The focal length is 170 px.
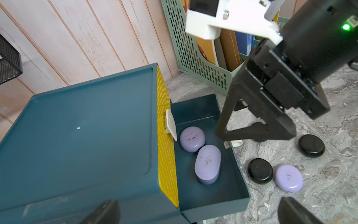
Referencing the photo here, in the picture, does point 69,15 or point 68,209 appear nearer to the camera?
point 68,209

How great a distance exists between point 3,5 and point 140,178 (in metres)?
0.430

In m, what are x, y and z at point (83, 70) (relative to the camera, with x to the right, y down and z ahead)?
(-0.247, -0.102, 0.478)

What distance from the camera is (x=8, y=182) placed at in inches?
7.62

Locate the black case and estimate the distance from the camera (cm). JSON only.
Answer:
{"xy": [260, 170], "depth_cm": 31.8}

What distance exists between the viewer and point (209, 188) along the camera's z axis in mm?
255

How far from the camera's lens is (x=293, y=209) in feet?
0.249

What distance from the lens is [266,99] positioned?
0.376ft

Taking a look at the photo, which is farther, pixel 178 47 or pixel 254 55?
pixel 178 47

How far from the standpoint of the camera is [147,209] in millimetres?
176

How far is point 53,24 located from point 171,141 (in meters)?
0.382

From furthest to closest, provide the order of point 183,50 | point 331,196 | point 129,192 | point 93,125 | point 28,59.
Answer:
point 183,50 → point 28,59 → point 331,196 → point 93,125 → point 129,192

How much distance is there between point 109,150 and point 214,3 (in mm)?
163

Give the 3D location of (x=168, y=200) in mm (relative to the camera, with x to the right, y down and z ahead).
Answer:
(-9, 80, 167)

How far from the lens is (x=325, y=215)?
0.865 feet

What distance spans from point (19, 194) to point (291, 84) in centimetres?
25.4

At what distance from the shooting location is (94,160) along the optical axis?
0.182 meters

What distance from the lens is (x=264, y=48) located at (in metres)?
0.112
